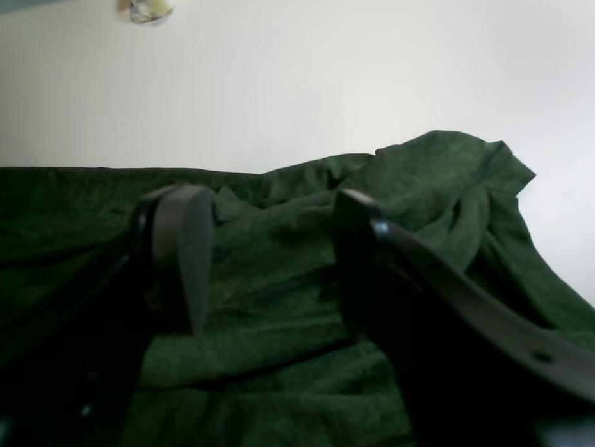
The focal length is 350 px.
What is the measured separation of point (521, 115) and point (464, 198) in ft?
0.320

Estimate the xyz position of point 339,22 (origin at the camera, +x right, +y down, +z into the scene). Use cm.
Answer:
(3.5, -17.6, 31.1)

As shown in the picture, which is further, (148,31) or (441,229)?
(148,31)

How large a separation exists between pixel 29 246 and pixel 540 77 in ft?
1.288

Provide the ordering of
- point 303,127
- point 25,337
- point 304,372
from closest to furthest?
point 25,337 → point 304,372 → point 303,127

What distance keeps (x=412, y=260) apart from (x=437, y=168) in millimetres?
154

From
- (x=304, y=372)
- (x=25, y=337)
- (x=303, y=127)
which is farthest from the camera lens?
(x=303, y=127)

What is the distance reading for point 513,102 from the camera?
259 mm

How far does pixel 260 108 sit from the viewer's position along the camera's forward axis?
0.923 feet

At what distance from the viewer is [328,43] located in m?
0.302

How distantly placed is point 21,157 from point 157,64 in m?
0.149

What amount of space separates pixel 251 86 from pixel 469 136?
0.559ft

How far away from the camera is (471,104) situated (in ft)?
0.858

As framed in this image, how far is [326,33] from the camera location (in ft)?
1.008

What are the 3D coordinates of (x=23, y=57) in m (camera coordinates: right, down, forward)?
(-0.296, -0.179, 0.353)

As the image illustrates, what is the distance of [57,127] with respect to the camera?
0.995 ft

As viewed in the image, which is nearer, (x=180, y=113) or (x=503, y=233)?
(x=503, y=233)

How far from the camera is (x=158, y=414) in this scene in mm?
185

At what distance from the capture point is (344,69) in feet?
0.946

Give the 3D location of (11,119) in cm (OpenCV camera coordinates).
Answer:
(-27.8, -10.1, 31.7)

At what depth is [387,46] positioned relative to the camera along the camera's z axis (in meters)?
0.293

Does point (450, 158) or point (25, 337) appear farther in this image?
point (450, 158)

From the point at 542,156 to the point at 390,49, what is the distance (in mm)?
139
